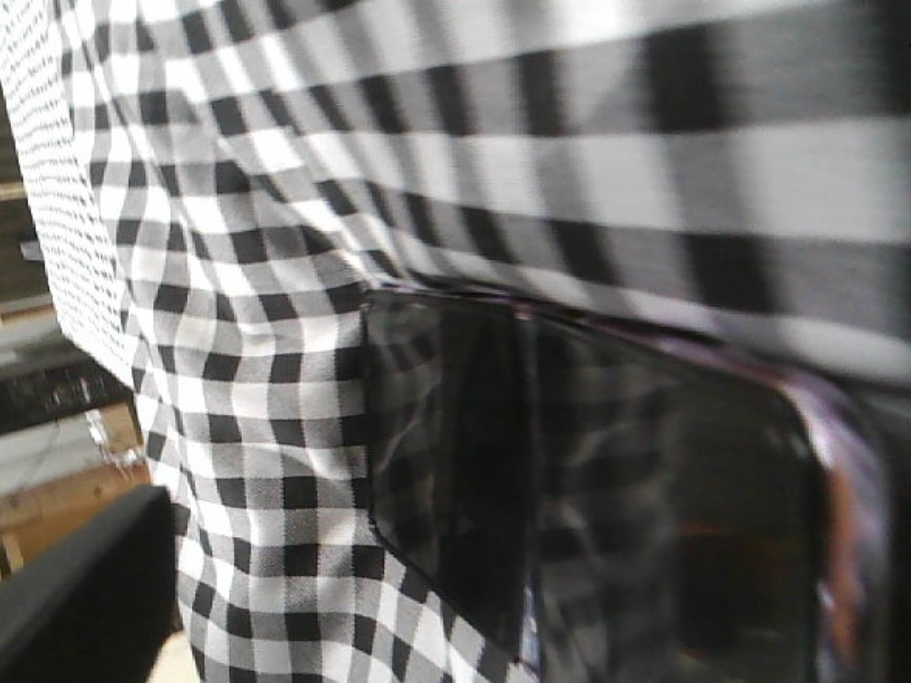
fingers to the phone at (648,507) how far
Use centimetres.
3.4 cm.

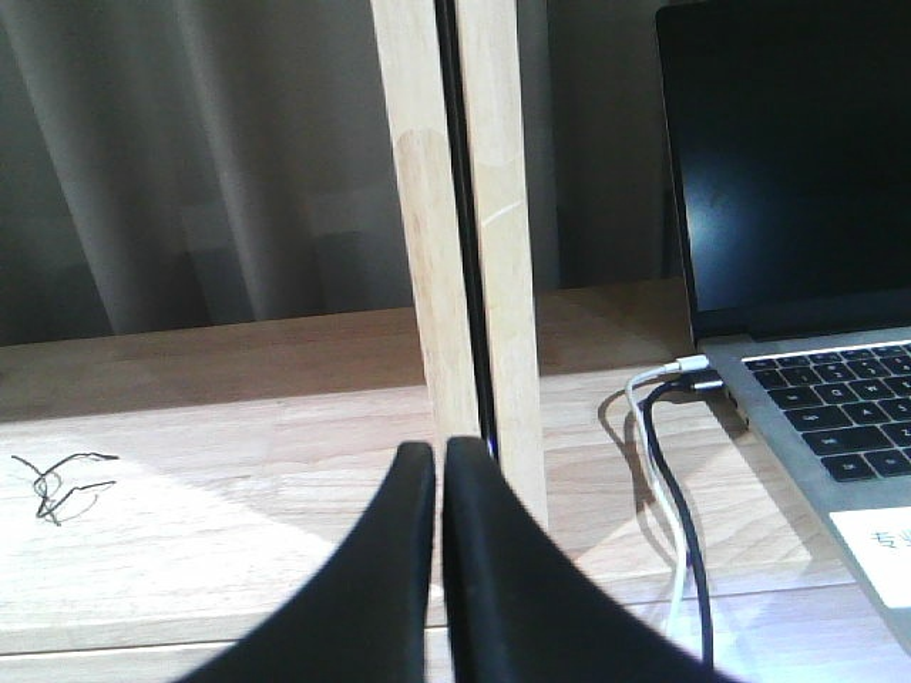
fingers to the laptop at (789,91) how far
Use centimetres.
42.5 cm.

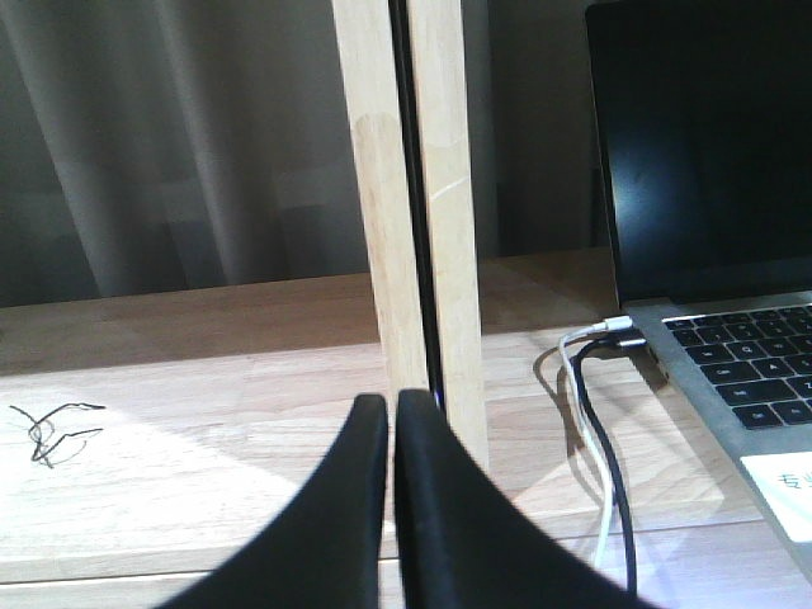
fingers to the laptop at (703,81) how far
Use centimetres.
42.2 cm.

